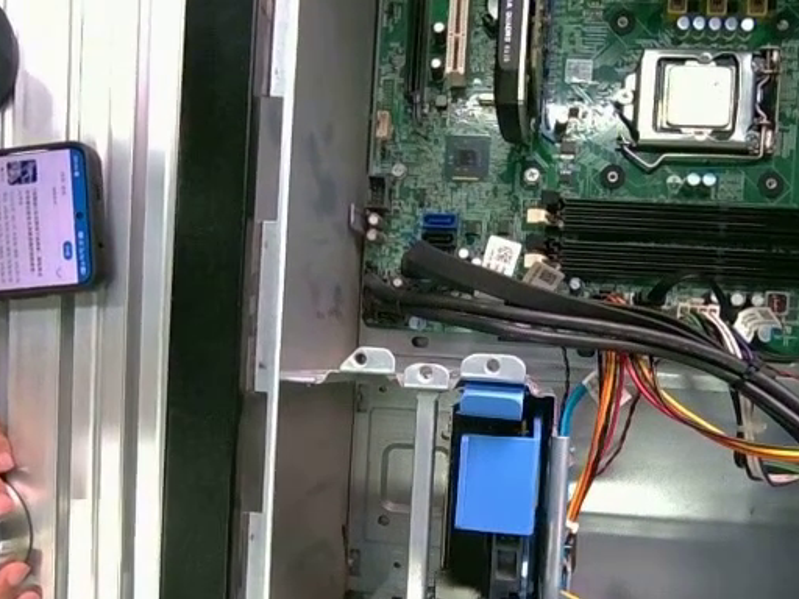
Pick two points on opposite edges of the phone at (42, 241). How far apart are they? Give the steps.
Real span ≈ 7.8 cm
Edge pixels: (42, 147), (42, 294)
Apparent span = 294 - 147 = 147 px
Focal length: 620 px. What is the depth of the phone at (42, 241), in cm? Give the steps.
Depth = focal length * real span / apparent span = 620 * 7.8 / 147 = 32.9 cm
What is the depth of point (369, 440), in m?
0.323
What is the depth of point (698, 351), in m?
0.235
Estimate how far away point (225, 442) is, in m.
0.155
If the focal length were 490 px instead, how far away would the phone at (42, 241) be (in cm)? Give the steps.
Depth = focal length * real span / apparent span = 490 * 7.8 / 147 = 26.0 cm
